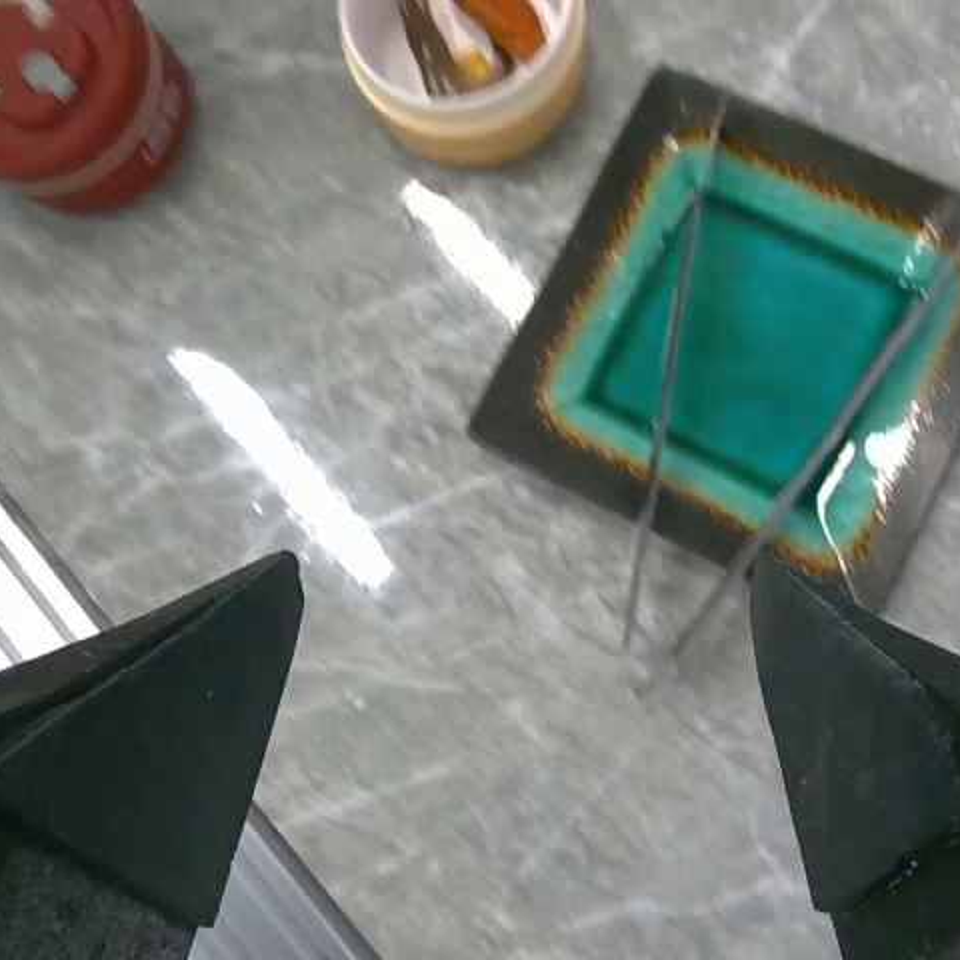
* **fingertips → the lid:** 383 millimetres
